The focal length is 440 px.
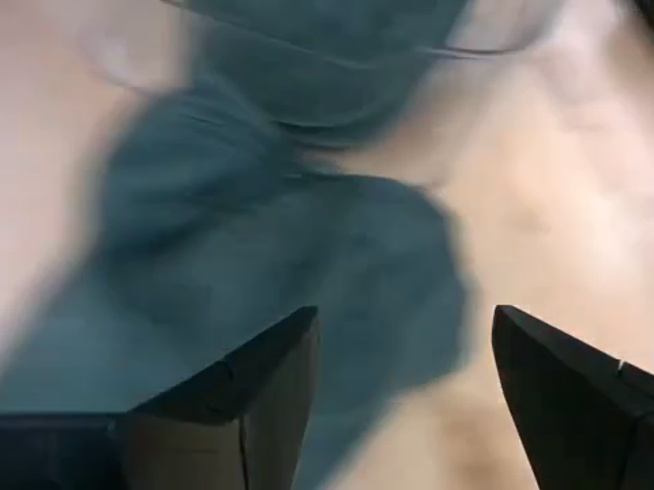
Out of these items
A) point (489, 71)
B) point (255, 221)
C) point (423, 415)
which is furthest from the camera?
point (489, 71)

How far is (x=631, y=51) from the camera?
306 mm

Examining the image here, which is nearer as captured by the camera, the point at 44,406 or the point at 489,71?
the point at 44,406

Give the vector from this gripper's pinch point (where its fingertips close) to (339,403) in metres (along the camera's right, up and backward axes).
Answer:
(-0.015, -0.054, -0.097)

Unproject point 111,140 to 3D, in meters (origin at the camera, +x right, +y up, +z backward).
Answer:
(-0.124, 0.060, -0.269)

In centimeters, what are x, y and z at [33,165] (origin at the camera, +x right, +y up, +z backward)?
(-16.5, 4.5, -26.5)

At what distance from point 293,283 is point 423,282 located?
6.8cm

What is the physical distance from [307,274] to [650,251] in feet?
0.667

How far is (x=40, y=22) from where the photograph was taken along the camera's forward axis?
1.010 feet

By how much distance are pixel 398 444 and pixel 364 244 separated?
0.101 m

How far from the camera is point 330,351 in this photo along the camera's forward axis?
0.214 metres

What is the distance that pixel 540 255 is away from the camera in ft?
0.790

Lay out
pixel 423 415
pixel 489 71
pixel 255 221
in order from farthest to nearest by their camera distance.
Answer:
pixel 489 71 → pixel 255 221 → pixel 423 415

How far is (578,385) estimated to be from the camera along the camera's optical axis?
0.067m

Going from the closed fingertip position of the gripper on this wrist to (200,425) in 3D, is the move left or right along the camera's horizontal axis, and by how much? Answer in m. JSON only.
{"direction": "left", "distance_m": 0.034}

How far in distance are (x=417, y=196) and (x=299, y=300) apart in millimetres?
92

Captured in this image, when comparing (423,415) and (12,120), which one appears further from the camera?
(12,120)

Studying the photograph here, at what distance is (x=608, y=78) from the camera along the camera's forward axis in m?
0.298

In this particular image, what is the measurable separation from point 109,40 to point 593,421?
339mm

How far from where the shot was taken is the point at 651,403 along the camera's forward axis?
0.185 ft

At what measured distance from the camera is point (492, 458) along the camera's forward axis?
20.0cm

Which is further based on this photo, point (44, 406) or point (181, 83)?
point (181, 83)

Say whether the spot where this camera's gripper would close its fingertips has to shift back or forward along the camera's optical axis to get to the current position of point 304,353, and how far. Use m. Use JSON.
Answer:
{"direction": "back", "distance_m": 0.025}

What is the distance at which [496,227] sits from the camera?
0.247m

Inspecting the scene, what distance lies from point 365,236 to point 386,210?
0.021 metres

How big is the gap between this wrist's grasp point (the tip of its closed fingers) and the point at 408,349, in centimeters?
11.2

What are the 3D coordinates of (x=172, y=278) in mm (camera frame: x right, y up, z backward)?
(-79, -17, -236)
